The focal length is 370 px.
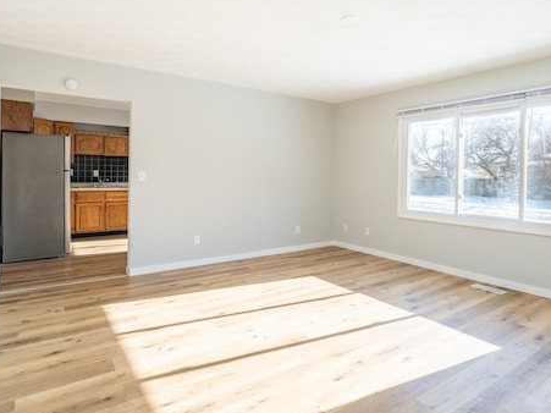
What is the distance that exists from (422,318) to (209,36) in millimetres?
3214

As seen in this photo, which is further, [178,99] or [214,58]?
[178,99]

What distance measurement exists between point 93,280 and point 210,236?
145cm

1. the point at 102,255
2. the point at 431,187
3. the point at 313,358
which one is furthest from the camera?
the point at 102,255

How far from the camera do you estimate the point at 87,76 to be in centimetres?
435

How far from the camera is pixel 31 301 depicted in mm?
3950

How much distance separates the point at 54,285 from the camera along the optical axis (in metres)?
4.45

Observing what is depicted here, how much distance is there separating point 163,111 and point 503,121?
4.19m

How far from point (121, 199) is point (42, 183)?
79.8 inches

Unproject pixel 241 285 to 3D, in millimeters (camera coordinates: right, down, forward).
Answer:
(-360, 873, 4290)

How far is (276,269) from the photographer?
494 cm

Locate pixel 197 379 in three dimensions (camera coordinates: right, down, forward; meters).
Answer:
(-0.46, 1.06, 2.43)

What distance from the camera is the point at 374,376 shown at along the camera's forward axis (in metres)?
2.34

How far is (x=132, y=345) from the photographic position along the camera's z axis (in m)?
2.92

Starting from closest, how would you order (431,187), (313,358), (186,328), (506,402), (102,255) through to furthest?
(506,402), (313,358), (186,328), (431,187), (102,255)

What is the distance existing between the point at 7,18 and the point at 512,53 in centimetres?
464

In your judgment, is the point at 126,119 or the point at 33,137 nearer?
the point at 33,137

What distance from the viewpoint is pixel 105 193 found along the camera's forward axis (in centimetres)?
750

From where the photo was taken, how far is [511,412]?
1924mm

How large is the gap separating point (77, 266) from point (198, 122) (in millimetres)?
2479

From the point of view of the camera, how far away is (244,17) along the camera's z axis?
9.58ft

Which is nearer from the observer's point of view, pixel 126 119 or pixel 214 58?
pixel 214 58

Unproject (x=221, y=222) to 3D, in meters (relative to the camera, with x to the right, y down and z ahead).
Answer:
(-0.73, 0.22, 5.37)
